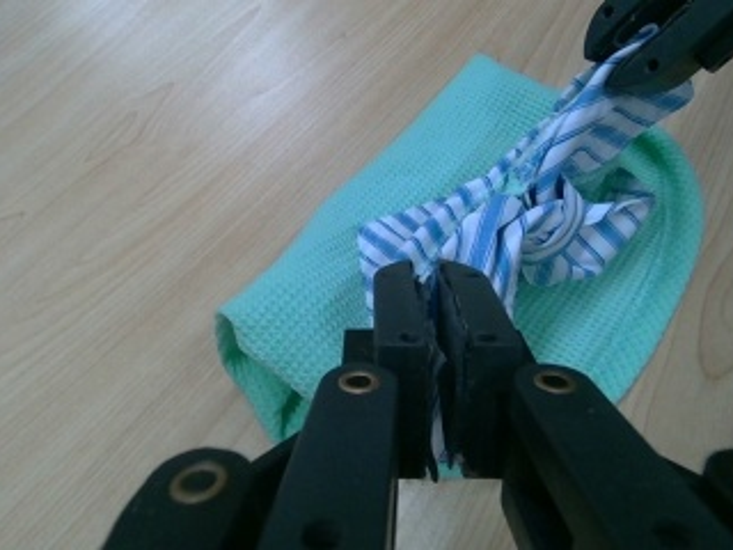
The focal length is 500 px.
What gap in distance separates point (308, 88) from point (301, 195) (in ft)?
0.220

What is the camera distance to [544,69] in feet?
0.755

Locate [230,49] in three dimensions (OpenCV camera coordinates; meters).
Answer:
(-0.074, -0.123, 0.270)

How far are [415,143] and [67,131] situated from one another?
0.600ft

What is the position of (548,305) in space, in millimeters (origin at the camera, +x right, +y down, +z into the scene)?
(64, 11, 172)

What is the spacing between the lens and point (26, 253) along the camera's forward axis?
22.3cm

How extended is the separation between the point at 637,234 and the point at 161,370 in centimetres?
18.3

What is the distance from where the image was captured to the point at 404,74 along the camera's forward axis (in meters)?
0.242

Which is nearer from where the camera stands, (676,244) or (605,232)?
(605,232)

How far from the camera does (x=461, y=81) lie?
0.747 ft

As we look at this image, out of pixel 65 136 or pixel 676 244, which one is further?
pixel 65 136

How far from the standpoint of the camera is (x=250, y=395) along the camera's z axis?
171 millimetres

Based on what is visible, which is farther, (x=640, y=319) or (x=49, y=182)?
(x=49, y=182)

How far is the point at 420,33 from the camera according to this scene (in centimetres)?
25.5

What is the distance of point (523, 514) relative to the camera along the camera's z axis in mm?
68

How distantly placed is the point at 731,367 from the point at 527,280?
0.225ft

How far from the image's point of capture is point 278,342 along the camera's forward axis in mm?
151

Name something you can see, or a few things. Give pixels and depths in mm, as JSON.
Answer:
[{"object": "mint-green waffle-weave cloth", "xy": [347, 310], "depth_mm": 165}]
